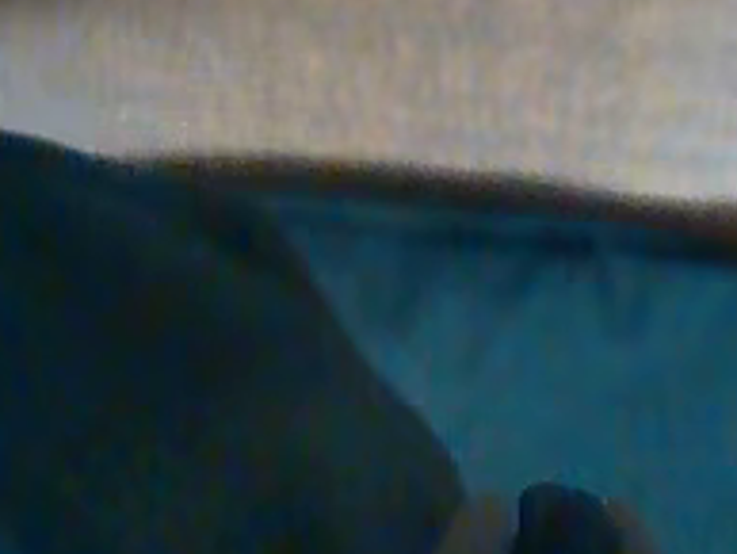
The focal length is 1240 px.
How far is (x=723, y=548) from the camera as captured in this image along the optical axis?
9.91 inches

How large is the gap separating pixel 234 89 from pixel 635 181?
79 mm

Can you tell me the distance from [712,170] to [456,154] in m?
0.048

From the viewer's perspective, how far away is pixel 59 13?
0.245 meters

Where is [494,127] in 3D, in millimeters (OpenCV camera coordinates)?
(24, -28, 232)

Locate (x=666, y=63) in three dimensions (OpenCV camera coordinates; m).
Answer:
(0.054, -0.039, 0.219)

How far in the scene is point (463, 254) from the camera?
24.2cm

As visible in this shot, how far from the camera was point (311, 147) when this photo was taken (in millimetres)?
243

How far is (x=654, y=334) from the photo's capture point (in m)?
0.237

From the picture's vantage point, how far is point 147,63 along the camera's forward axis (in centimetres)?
24.4

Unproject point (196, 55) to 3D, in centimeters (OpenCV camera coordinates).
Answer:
(-3.2, -4.3, 24.1)

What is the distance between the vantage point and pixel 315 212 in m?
0.247

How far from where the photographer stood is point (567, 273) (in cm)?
23.7

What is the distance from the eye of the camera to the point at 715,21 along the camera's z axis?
0.700 ft
